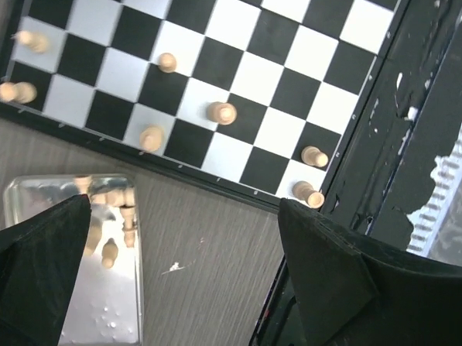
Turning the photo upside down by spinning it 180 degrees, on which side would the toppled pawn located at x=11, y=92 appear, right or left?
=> Right.
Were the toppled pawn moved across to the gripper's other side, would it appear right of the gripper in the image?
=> Yes.
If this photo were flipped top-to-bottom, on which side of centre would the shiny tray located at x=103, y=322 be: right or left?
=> Left.
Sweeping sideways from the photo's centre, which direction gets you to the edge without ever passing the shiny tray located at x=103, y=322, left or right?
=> Right.
